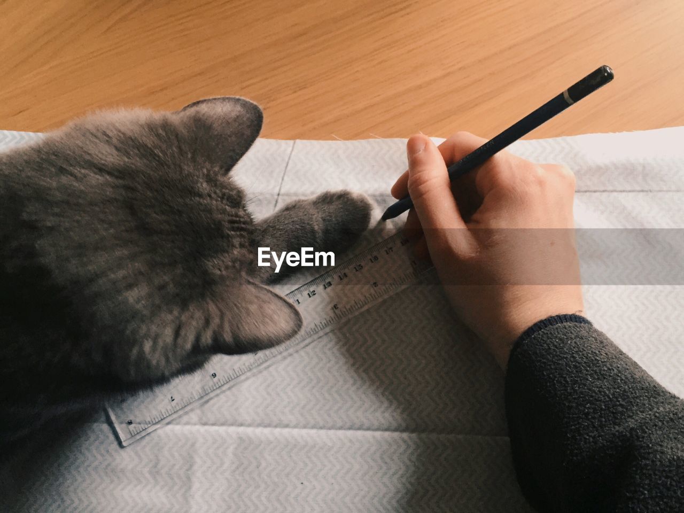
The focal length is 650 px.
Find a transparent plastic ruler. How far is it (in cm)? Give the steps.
Position in the image: (317, 320)
Opposite edges: (117, 433), (407, 255)
Size in pixels = √((407 − 117)² + (433 − 255)²) = 340 px
Actual size ≈ 20.1 cm
Depth = focal length × actual size ÷ size in pixels = 650 × 20.1 ÷ 340 = 38.4 cm
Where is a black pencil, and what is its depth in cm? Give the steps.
Position in the image: (518, 131)
Opposite edges: (382, 217), (612, 70)
Size in pixels = √((612 − 382)² + (217 − 70)²) = 273 px
Actual size ≈ 14.0 cm
Depth = focal length × actual size ÷ size in pixels = 650 × 14.0 ÷ 273 = 33.3 cm
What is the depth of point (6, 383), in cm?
29.4
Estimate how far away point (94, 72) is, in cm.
40.9
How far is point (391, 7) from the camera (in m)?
0.417
